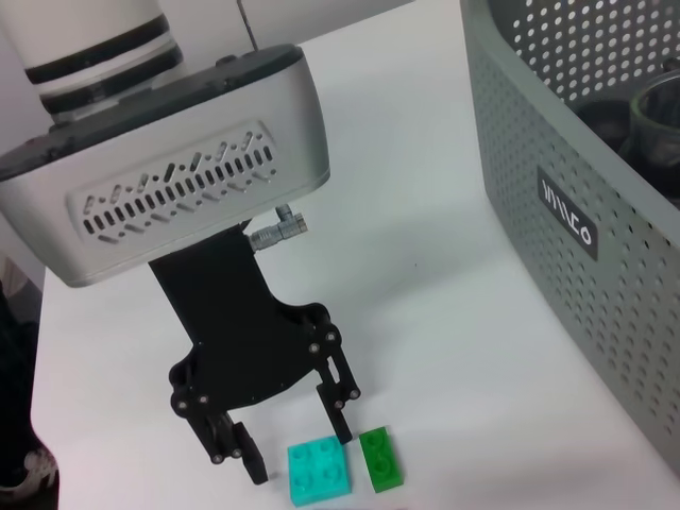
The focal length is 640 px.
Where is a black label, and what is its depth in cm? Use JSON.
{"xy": [577, 223], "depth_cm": 29.7}
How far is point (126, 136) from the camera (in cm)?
20.0
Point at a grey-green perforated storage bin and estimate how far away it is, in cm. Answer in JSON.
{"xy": [598, 241], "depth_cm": 28.2}
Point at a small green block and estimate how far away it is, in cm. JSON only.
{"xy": [376, 445], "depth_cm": 34.9}
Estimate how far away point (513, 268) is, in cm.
42.3
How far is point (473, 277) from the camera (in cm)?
42.5
